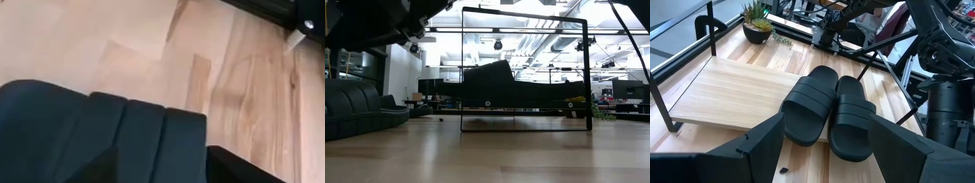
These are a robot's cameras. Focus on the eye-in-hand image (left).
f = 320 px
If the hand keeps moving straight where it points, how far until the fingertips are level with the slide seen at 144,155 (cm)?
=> In the pointing direction, the distance still to close between the jaws and the slide seen at 144,155 is 3.9 cm.
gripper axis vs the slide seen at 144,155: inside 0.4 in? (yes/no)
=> no
